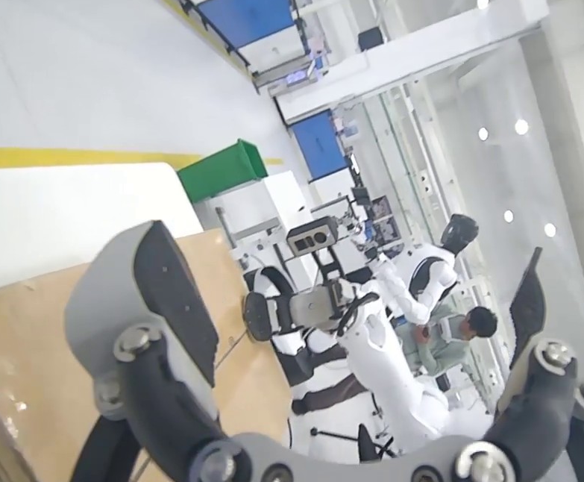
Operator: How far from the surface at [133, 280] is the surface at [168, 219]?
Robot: ~0.618 m
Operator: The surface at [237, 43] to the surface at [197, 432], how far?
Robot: ~5.254 m
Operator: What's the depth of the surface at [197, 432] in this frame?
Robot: ~0.068 m
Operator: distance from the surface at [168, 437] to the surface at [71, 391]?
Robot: ~0.159 m
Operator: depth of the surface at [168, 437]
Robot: ~0.067 m
